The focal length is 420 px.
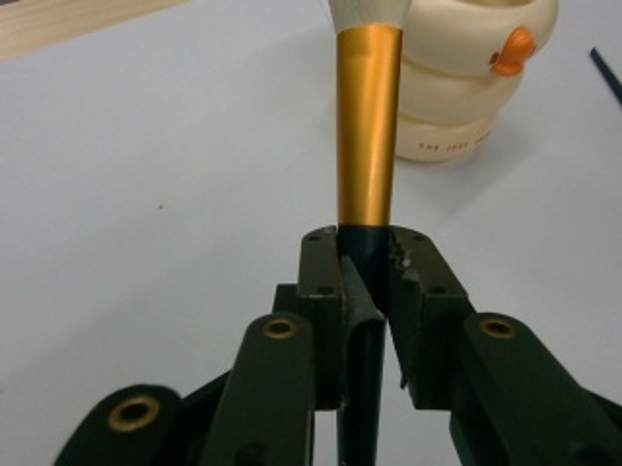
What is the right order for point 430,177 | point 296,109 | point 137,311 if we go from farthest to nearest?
point 296,109, point 430,177, point 137,311

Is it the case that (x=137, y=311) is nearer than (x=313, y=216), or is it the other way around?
(x=137, y=311)

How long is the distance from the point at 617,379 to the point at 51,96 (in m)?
0.365

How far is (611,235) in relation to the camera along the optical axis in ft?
0.823

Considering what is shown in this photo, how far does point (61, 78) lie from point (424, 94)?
23.6 centimetres

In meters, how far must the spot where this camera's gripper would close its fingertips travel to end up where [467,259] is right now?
0.142

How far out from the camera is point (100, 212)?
231mm

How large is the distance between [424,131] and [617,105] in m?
0.195

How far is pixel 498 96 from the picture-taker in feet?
0.743

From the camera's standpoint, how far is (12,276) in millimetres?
208

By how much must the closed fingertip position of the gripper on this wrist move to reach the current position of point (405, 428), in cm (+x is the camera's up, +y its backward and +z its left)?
(-7.9, -7.2, -2.7)

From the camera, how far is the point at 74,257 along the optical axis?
0.216 m

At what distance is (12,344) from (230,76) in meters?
0.207

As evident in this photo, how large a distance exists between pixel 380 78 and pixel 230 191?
0.559ft

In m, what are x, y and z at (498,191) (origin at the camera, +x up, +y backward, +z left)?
(0.027, -0.262, -0.119)

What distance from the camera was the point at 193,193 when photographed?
243 mm

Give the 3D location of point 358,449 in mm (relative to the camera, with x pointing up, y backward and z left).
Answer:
(-49, -94, -11)

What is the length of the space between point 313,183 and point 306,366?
0.667 feet

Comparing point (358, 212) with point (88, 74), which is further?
point (88, 74)

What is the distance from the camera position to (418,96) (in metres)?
0.223

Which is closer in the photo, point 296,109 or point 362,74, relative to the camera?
point 362,74

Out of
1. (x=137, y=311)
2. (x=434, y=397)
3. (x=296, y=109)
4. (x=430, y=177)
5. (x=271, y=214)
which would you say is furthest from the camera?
(x=296, y=109)

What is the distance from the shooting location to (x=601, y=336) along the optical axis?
215mm

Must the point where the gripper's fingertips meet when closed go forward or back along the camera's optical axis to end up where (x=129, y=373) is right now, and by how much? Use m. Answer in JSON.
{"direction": "forward", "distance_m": 0.075}

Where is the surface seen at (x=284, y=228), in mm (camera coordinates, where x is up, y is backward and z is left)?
(3, -235, 14)

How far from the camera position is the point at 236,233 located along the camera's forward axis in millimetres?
230

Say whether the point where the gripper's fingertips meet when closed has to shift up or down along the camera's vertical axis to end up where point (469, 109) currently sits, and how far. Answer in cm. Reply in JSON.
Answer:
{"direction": "up", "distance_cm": 7.5}
